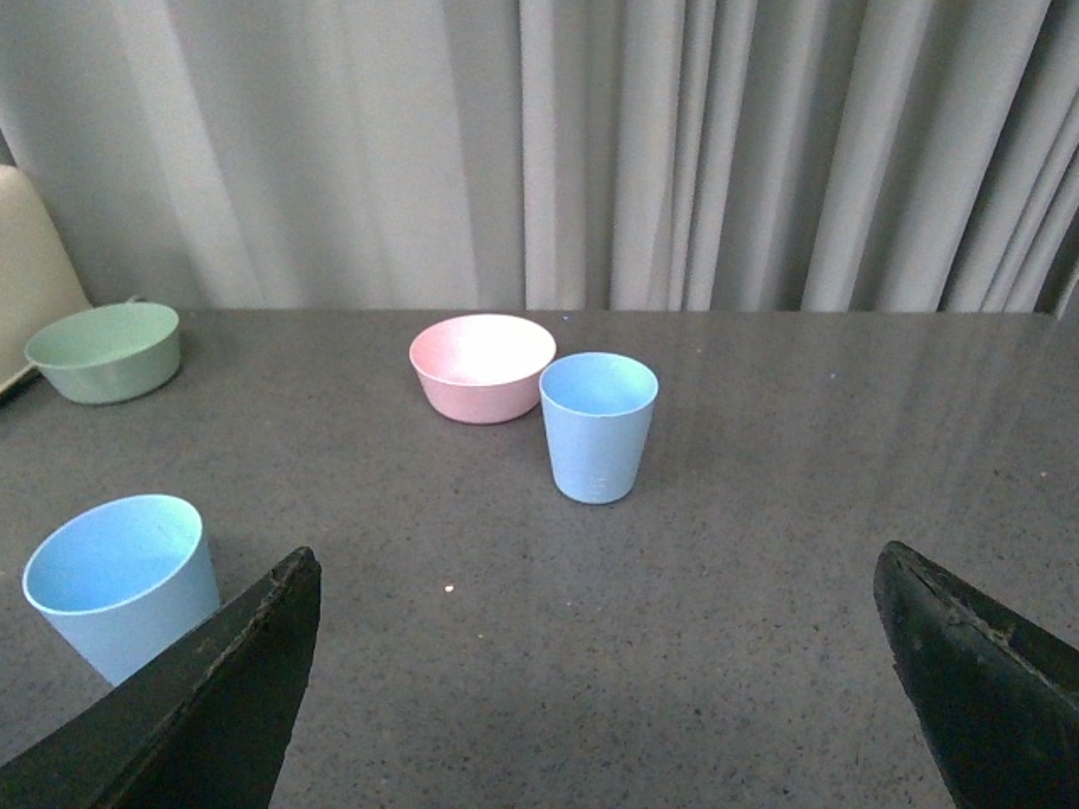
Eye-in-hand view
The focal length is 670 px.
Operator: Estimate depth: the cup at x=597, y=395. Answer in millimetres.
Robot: 479 millimetres
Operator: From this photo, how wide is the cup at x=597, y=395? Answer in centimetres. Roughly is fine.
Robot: 7 centimetres
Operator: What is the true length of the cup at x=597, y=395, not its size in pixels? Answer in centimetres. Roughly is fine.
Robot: 10 centimetres
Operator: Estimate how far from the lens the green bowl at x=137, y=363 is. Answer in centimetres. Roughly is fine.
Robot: 57 centimetres
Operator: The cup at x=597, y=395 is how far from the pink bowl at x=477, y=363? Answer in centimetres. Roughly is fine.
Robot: 17 centimetres
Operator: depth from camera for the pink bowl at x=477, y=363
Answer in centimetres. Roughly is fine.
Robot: 61 centimetres
